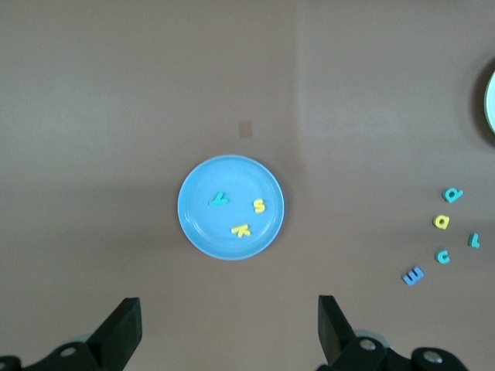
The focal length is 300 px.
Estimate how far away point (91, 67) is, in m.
0.54
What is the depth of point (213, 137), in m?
0.56
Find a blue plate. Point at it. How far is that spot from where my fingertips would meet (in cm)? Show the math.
Where the fingertips would meet: at (231, 302), depth ≈ 16.4 cm
Blue plate: at (230, 197), depth ≈ 57.3 cm
Forward = object depth − fingertip depth = 57.3 − 16.4 = 40.9 cm
Right of the fingertips ≈ -2.6 cm
Down from the fingertips ≈ -4.6 cm
Straight-line distance = √(forward² + right² + down²) = √(40.9² + (-2.6)² + (-4.6)²) = 41.2 cm
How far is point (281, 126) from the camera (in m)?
0.56
